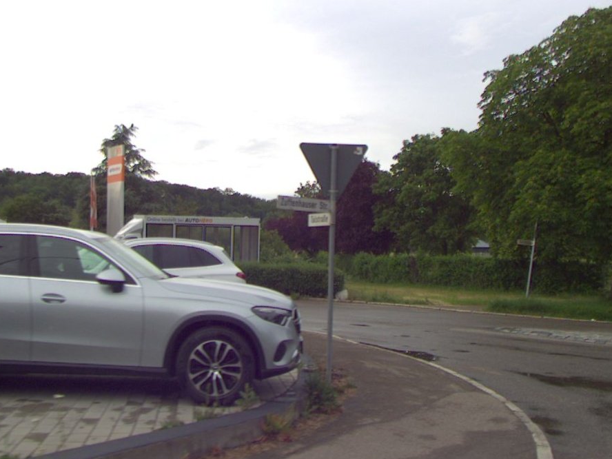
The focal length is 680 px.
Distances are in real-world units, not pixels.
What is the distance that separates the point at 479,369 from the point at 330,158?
13.4 ft

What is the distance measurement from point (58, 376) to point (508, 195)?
2074 centimetres

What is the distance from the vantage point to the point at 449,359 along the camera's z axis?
1130 cm

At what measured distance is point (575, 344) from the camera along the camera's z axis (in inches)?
549

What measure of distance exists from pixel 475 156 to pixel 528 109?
7.32ft

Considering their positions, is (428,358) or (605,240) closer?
(428,358)

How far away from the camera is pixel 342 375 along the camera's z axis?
8952mm

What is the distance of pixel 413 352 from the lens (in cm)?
1194

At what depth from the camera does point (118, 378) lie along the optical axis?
282 inches

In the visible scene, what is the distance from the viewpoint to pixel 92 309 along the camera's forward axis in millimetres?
6112

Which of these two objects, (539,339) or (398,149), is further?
(398,149)

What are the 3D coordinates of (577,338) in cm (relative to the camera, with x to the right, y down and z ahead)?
(565, 224, 1523)

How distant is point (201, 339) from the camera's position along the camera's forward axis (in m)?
6.13

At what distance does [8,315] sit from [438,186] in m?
46.2

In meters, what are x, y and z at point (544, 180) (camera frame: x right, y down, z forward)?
(7.47, -1.44, 23.19)

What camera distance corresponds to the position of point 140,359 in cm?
615

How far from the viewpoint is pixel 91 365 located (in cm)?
610

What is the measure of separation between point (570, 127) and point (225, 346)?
2127cm

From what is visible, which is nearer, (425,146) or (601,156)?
(601,156)

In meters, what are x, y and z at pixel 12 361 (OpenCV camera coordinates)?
(-2.74, 1.18, 6.04)

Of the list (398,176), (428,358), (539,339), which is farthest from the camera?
(398,176)

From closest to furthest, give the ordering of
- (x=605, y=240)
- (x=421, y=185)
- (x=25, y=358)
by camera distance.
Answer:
(x=25, y=358), (x=605, y=240), (x=421, y=185)

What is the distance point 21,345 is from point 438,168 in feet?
153
